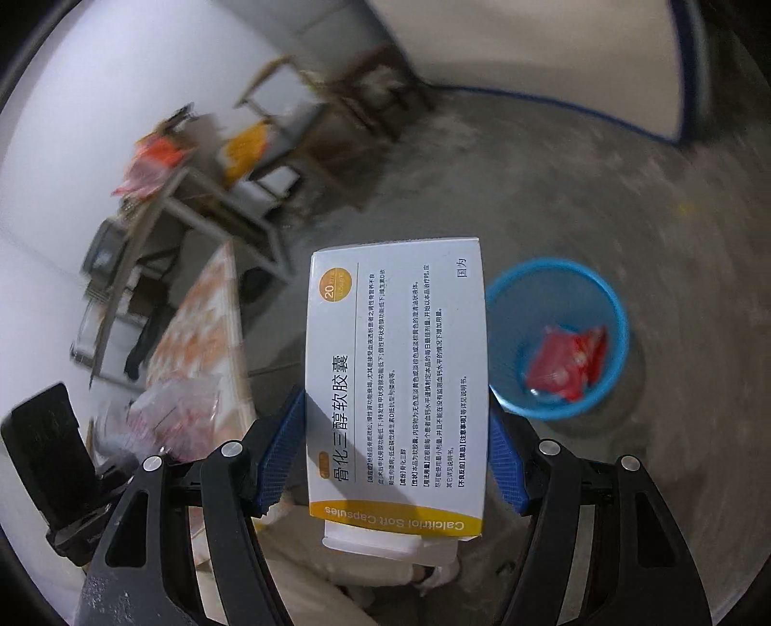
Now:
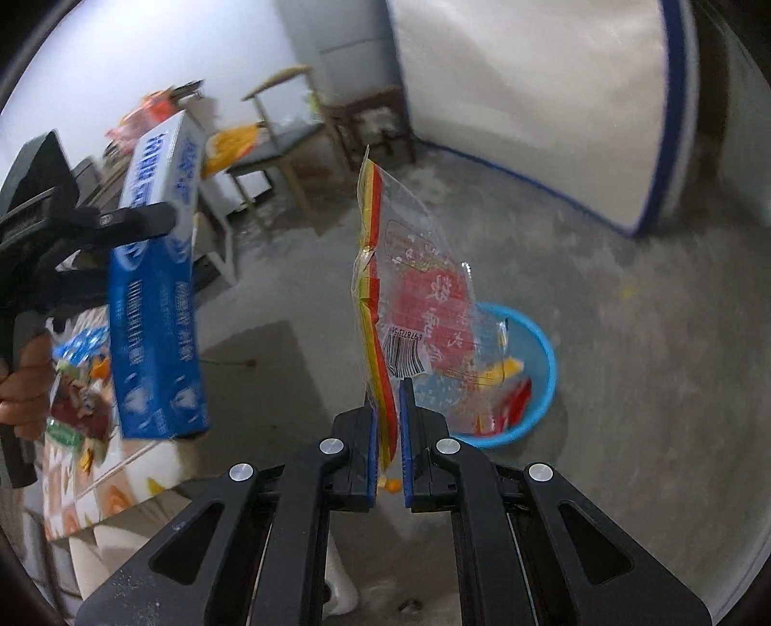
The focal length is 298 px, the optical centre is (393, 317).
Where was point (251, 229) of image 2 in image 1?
[293, 221]
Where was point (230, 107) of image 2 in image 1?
[228, 115]
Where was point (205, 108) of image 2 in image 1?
[204, 126]
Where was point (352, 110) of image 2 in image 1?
[351, 80]
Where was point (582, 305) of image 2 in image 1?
[642, 230]
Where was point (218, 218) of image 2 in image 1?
[255, 221]
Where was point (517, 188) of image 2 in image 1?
[545, 113]
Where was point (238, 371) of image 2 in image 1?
hidden
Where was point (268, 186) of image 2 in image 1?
[295, 175]
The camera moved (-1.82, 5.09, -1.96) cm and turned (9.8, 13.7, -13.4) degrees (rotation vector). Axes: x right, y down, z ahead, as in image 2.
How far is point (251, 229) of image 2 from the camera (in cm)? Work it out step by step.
In image 1: (293, 221)
Lens distortion: too large to triangulate
Depth by eye: about 140.8 cm
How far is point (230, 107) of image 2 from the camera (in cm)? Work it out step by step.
In image 1: (228, 115)
Lens distortion: too large to triangulate
Depth by eye: about 148.3 cm
